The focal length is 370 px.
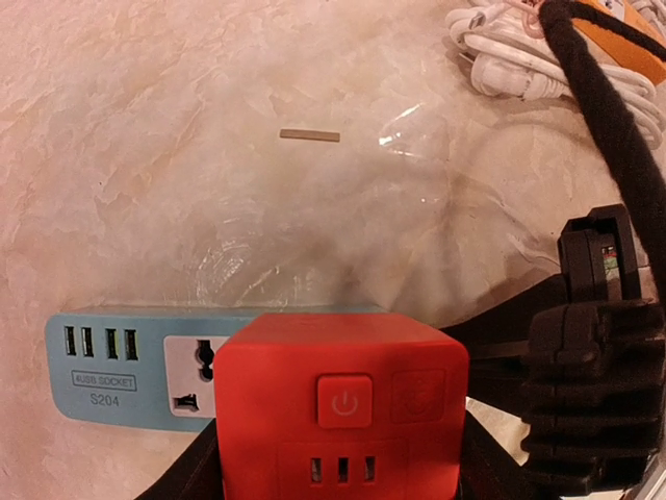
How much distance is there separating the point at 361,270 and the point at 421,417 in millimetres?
104

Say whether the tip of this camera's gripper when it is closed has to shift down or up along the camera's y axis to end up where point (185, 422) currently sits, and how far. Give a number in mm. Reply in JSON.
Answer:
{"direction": "down", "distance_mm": 23}

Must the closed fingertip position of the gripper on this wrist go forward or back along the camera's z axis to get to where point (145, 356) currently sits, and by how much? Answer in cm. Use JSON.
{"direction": "forward", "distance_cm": 4.2}

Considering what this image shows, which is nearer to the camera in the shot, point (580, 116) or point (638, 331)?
point (638, 331)

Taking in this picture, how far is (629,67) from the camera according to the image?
0.672 ft

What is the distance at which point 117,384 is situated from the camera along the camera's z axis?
0.135 m

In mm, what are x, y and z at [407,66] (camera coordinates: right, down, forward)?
(42, -106, 191)

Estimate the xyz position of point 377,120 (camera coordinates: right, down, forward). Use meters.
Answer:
(0.023, -0.069, 0.185)

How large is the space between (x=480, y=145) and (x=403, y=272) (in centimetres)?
8.5

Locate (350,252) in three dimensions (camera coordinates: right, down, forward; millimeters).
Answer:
(8, 1, 176)

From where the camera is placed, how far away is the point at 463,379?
0.256 feet

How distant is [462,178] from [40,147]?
25.1cm

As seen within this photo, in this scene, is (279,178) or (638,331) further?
(279,178)

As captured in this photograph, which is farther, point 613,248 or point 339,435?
point 613,248

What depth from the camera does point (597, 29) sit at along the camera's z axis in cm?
19.8

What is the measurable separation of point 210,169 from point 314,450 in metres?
0.145

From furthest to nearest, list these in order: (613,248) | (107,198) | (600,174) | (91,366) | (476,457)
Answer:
(600,174) → (107,198) → (91,366) → (613,248) → (476,457)

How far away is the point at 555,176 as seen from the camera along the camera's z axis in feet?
0.627

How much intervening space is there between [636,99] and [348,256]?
21.7 cm

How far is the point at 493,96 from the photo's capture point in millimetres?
194

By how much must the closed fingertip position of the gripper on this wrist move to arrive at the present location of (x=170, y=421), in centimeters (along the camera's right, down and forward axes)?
(-7.2, 2.3, 4.3)

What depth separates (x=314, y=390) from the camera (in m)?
0.076

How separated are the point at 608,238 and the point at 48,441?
0.963ft

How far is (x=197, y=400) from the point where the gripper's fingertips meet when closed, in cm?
7.4

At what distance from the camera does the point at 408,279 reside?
0.581ft

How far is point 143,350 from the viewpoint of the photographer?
13.7 centimetres

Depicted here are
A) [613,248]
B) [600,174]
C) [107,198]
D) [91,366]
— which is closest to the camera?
[613,248]
